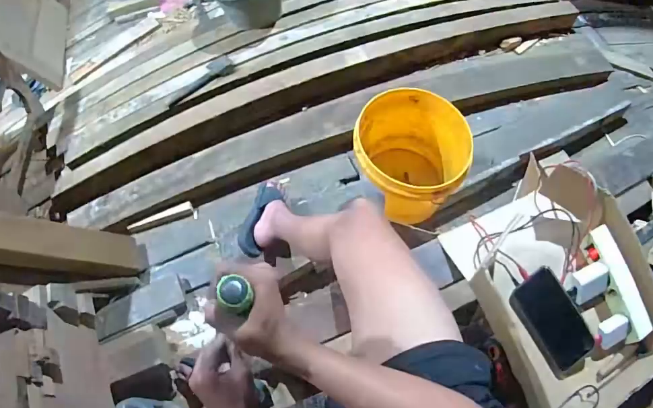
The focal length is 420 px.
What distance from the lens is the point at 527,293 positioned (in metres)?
0.558

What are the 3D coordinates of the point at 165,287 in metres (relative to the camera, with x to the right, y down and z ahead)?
(-0.464, 0.235, 1.119)

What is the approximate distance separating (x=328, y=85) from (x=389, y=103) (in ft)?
1.434

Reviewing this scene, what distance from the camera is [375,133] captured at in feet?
3.364

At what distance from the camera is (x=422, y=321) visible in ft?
1.565

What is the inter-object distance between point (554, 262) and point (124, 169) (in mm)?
1254

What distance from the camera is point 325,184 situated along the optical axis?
129.1cm

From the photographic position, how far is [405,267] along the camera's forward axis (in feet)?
1.765

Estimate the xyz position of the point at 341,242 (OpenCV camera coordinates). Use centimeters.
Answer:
(2.3, 5.8, 62.7)

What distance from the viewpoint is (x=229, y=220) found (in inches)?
47.51

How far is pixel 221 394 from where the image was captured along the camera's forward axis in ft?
1.398

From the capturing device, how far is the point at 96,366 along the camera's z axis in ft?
2.561

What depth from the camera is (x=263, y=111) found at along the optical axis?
4.318 ft

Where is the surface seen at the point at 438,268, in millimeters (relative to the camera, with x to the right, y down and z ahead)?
(176, 94, 622)

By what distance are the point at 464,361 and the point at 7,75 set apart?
5.431 feet

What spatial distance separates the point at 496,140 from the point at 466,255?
77.7 centimetres
